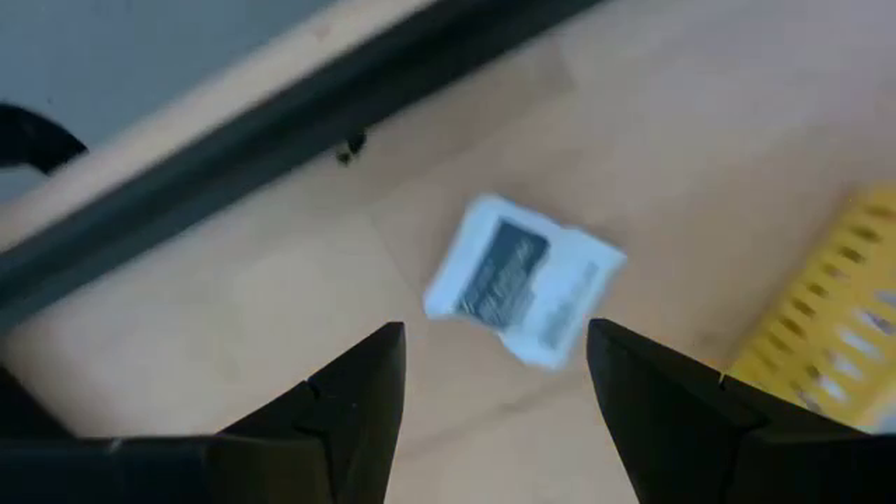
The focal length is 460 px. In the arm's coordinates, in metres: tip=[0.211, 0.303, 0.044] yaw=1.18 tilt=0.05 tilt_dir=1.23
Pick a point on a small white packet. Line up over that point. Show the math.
Small white packet: pixel (521, 280)
Spot straight below the gripper: (477, 272)
Gap right in the picture: about 0.015 m
Gap up in the picture: about -0.004 m
Picture right, in the arm's axes = (cos(yaw), sin(yaw)) = (cos(1.18), sin(1.18)) = (0.381, 0.925)
Picture up, in the arm's axes = (-sin(yaw), cos(yaw)) = (-0.925, 0.381)
Move = gap right * picture right + gap up * picture up = 0.015 * (0.381, 0.925) + (-0.004) * (-0.925, 0.381) = (0.009, 0.012) m
Target = tip + move = (0.211, 0.303) + (0.009, 0.012) = (0.220, 0.315) m
Distance to move = sqrt(0.009^2 + 0.012^2) = 0.015 m
Lined up before the move (within 0.02 m)? 0.015 < 0.02, so yes
